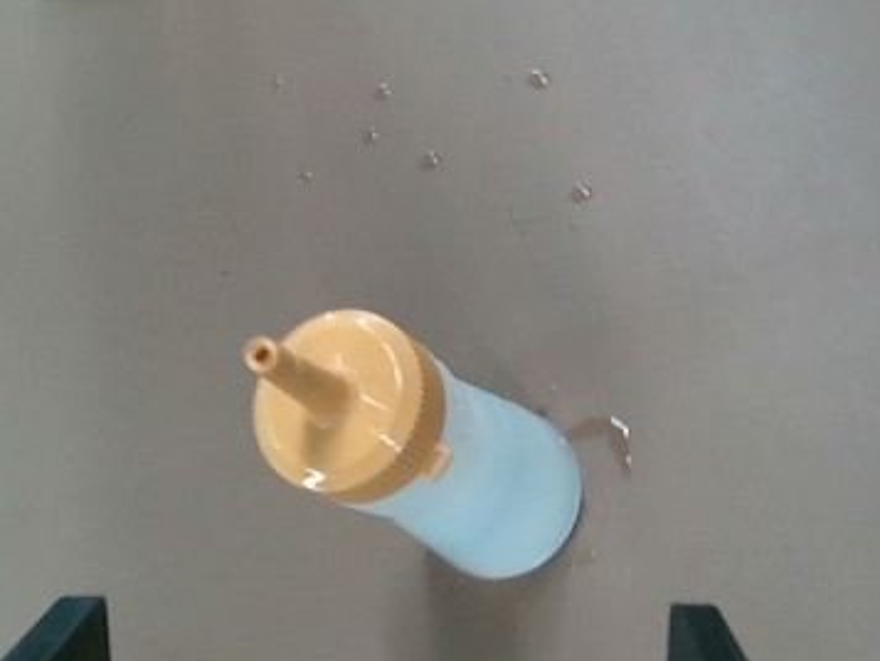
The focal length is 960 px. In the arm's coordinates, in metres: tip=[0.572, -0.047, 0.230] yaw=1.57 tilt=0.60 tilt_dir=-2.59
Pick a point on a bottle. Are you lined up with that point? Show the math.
Bottle: at (368, 425)
Going straight down, the gripper lands at: (635, 641)
Gap right in the picture ≈ -0.040 m
Gap up in the picture ≈ 0.054 m
Picture right, in the arm's axes = (cos(yaw), sin(yaw)) = (cos(1.57), sin(1.57)) = (0.001, 1.000)
Picture up, in the arm's axes = (-sin(yaw), cos(yaw)) = (-1.000, 0.001)
Move = gap right * picture right + gap up * picture up = -0.040 * (0.001, 1.000) + 0.054 * (-1.000, 0.001) = (-0.054, -0.040) m
New position = tip + move = (0.572, -0.047) + (-0.054, -0.040) = (0.518, -0.087) m
Distance to move = sqrt((-0.054)^2 + (-0.040)^2) = 0.067 m
Lined up (within 0.02 m)? 0.067 >= 0.02, so no
